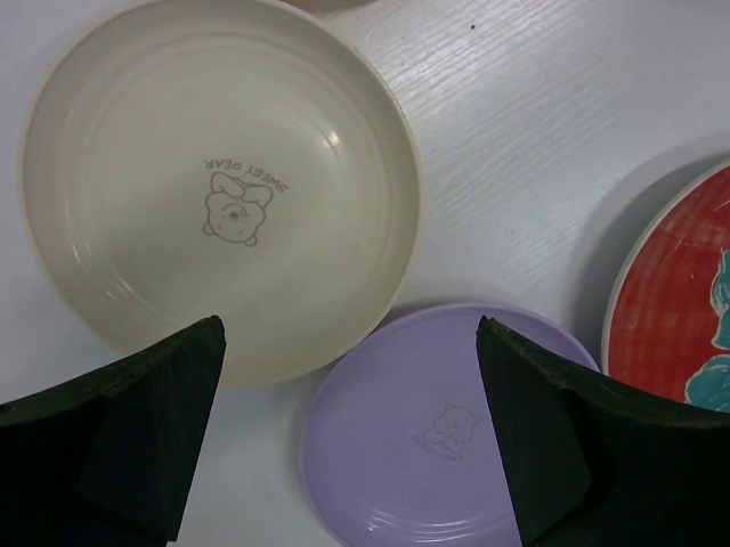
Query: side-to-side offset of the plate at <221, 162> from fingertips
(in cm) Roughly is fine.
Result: Roughly 7 cm to the left for the plate at <221, 162>.
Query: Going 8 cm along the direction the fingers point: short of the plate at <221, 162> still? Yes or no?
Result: yes
